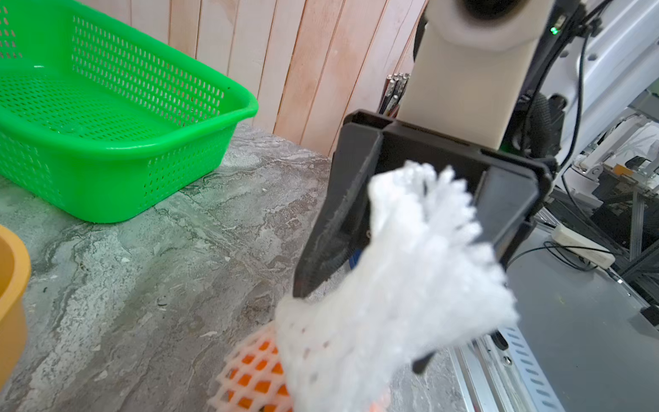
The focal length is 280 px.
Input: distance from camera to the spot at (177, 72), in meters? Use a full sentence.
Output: The camera sees the spot at (177, 72) at a depth of 0.393 meters.
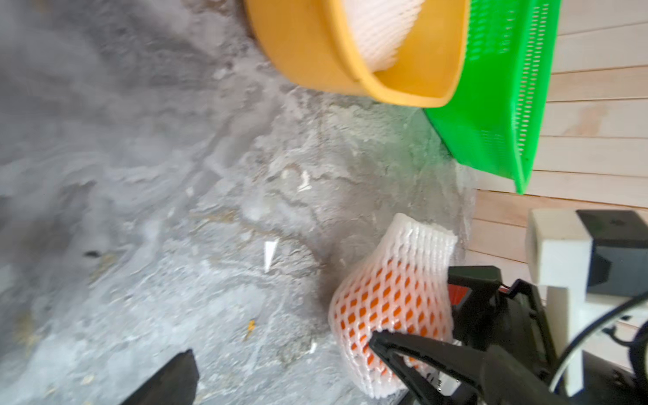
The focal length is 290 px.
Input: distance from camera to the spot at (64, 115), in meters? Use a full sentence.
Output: The camera sees the spot at (64, 115) at a depth of 0.103 meters.
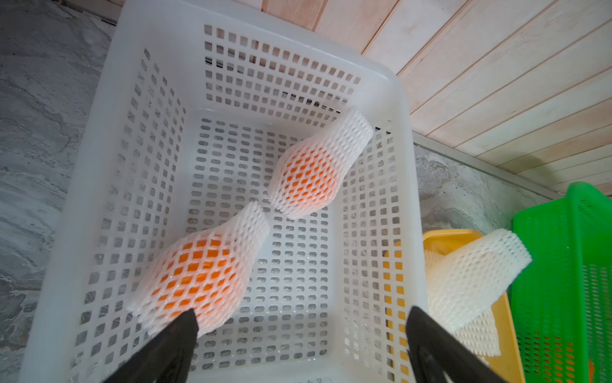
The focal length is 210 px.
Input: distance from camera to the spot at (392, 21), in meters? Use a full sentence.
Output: The camera sees the spot at (392, 21) at a depth of 0.240 meters.
